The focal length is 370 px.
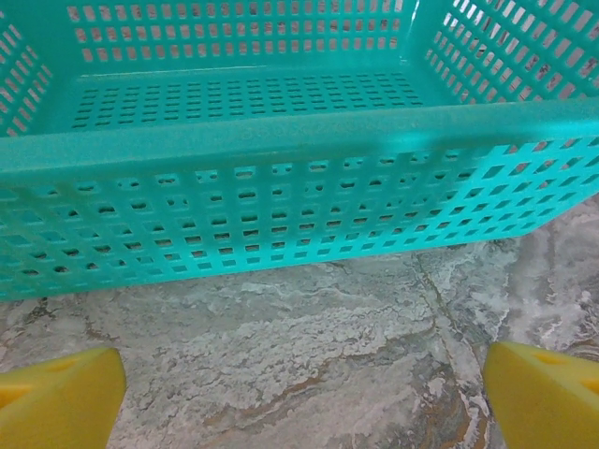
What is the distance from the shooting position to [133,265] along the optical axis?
0.145 m

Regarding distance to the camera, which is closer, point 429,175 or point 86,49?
point 429,175

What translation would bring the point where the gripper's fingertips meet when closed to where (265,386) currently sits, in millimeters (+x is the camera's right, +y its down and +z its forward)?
(-15, 30, 54)

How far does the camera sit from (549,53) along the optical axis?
196 mm

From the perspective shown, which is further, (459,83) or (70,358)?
(459,83)

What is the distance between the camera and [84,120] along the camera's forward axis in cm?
24.7

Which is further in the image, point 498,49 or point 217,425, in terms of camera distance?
point 498,49

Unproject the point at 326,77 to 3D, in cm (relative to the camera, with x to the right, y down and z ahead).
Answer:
(2.1, -12.1, 29.7)

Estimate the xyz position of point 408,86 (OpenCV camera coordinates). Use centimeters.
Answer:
(8.7, -11.2, 29.5)

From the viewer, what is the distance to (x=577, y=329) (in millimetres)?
170

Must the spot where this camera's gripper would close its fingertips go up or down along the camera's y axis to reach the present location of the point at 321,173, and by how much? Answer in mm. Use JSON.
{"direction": "up", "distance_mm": 50}

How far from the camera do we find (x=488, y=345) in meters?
0.163

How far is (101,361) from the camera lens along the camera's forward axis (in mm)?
85

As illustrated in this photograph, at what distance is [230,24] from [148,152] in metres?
0.237

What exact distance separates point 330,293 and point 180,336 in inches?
2.80

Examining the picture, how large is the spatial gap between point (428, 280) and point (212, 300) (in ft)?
0.348

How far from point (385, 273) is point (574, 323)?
9.1 centimetres

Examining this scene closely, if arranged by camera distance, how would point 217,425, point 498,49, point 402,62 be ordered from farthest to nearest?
point 402,62
point 498,49
point 217,425

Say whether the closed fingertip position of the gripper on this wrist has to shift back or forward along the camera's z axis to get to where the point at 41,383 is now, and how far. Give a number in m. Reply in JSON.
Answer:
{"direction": "back", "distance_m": 0.021}

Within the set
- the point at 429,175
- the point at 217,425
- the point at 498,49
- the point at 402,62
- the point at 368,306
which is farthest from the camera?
the point at 402,62

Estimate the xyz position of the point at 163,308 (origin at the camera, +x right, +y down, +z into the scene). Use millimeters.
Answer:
(-63, 38, 167)

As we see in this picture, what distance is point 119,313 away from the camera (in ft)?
0.540

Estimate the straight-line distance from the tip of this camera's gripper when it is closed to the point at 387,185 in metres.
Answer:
0.061

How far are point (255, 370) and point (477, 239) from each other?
0.129 metres

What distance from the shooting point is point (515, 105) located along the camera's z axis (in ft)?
0.300

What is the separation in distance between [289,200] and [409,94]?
0.213 m

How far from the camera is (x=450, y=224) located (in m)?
0.163
